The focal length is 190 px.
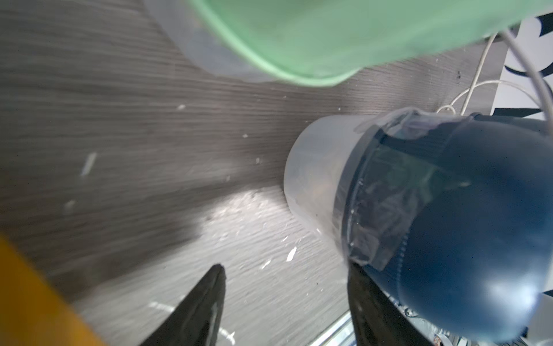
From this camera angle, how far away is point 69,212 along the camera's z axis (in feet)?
0.248

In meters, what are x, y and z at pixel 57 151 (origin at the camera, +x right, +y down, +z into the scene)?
(-0.082, -0.005, 0.070)

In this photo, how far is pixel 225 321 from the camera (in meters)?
0.133

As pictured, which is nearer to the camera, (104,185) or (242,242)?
(104,185)

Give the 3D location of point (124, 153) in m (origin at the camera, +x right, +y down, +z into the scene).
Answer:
(-0.067, -0.005, 0.082)

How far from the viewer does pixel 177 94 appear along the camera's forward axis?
0.088m

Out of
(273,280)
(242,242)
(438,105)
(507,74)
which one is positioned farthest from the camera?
(507,74)

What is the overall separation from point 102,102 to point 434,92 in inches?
12.96

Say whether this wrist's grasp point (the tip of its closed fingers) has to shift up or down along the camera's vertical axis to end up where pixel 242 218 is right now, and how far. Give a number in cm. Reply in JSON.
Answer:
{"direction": "up", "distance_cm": 1.9}

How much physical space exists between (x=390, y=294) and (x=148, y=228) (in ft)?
0.362

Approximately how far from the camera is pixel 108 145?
3.08 inches

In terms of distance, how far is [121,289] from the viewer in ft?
0.302

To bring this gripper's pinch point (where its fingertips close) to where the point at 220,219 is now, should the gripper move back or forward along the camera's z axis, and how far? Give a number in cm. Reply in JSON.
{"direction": "forward", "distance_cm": 1.9}

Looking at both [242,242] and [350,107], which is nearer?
[242,242]

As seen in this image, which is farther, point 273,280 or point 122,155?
point 273,280

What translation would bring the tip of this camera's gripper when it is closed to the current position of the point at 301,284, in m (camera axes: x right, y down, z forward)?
(0.018, 0.049, 0.079)

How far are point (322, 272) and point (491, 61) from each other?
0.500m

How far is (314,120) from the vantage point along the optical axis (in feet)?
0.462

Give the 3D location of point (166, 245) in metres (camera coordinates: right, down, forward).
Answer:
(-0.060, 0.038, 0.100)

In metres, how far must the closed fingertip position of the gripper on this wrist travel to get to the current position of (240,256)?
0.044

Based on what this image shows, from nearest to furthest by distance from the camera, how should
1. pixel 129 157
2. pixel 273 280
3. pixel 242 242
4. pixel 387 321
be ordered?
pixel 387 321
pixel 129 157
pixel 242 242
pixel 273 280

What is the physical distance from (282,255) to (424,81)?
24.6 cm

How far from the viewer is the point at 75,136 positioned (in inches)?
2.84

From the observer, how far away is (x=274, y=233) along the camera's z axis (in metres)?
0.142

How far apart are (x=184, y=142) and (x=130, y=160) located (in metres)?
0.022

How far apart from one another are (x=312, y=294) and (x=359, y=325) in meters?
0.119

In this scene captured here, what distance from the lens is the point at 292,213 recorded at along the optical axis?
0.462ft
